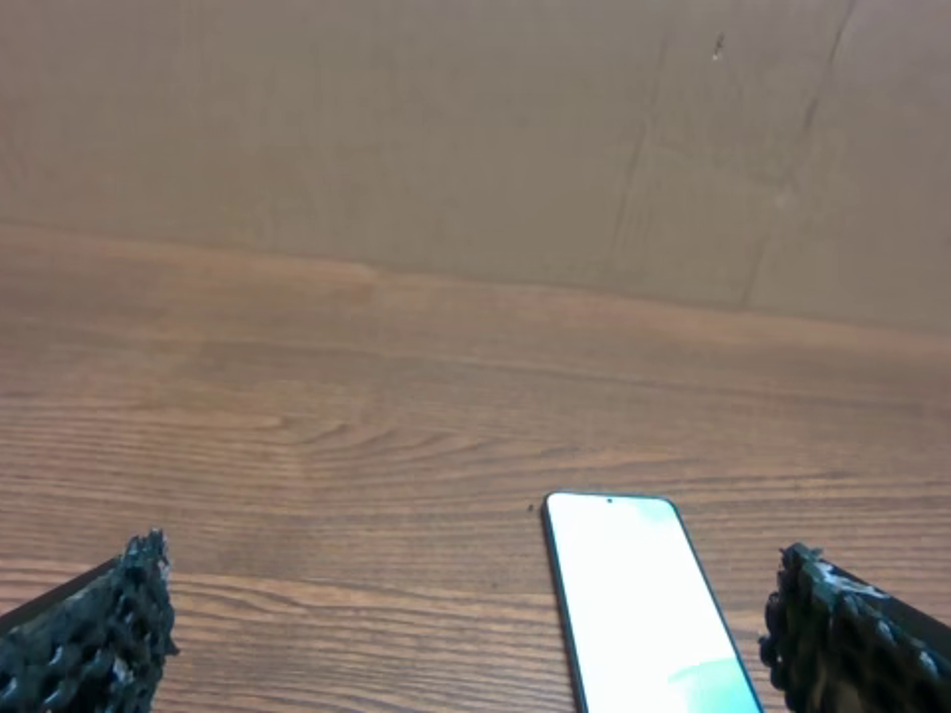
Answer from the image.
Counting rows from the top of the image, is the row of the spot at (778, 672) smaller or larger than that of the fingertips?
larger
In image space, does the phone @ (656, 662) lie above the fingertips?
no
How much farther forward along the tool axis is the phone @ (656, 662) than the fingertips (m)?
0.119
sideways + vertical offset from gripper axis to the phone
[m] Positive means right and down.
0.077, 0.166
